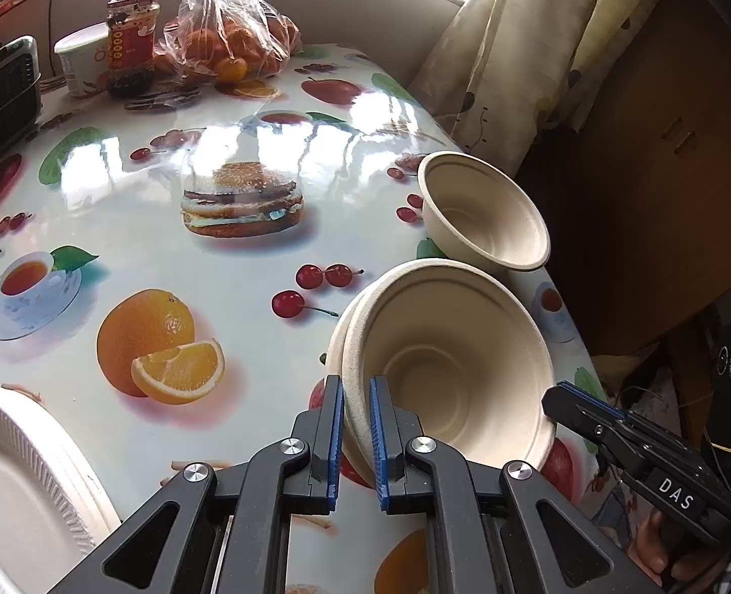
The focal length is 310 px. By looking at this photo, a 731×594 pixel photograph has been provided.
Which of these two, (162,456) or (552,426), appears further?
(552,426)

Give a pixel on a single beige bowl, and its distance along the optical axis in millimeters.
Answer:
(483,214), 289 millimeters

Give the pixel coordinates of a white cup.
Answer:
(80, 62)

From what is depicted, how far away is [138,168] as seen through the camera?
0.634 ft

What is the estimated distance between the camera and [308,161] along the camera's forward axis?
26.2 centimetres

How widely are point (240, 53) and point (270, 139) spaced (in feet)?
0.517

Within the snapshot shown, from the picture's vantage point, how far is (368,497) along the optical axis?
0.149 m

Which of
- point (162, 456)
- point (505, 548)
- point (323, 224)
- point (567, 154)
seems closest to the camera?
point (505, 548)

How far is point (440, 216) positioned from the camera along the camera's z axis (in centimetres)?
20.9

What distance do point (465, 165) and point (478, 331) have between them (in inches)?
6.78

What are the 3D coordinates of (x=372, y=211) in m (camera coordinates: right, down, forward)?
(0.006, -0.072, 0.257)

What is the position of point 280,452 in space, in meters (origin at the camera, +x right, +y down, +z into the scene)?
(-0.023, 0.042, 0.074)

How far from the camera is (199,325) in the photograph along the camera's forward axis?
162mm

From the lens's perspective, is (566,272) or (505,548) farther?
(566,272)

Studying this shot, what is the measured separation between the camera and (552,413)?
141 millimetres

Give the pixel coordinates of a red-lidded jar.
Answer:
(131,42)

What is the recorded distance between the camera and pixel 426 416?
174 millimetres

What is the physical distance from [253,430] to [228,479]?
0.087 metres

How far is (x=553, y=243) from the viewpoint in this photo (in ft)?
2.772

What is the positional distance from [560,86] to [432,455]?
0.617 m
